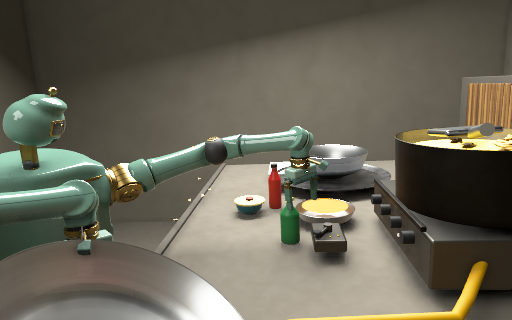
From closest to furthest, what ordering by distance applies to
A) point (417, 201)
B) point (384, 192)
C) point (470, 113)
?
point (417, 201) < point (384, 192) < point (470, 113)

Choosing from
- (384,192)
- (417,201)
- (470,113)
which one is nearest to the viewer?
(417,201)

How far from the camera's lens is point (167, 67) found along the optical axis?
3492 millimetres

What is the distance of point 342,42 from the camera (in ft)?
10.92

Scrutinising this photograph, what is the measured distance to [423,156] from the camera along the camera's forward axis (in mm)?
980

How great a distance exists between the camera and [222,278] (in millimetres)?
1042

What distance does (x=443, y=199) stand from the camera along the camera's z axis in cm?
95.6

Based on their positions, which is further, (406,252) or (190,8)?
(190,8)

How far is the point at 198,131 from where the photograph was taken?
11.805 ft

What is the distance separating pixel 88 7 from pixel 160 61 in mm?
834

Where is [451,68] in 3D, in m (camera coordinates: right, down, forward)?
(1.783, -0.835, 3.305)

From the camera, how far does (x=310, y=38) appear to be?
334.2 cm

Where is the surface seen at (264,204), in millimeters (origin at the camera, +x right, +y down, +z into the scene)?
(39, 205, 1672)

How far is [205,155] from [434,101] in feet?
9.46

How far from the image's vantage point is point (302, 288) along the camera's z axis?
97.2cm

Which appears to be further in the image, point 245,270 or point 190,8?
point 190,8

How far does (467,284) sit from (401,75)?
113.52 inches

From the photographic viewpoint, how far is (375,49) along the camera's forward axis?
332.0cm

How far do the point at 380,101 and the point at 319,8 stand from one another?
40.31 inches

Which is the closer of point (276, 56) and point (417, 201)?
point (417, 201)

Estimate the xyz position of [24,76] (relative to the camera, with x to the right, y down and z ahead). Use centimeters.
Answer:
(-221.1, -79.8, 346.1)

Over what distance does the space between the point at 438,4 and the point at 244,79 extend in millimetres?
1846

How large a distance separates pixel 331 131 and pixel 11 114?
295.7 centimetres
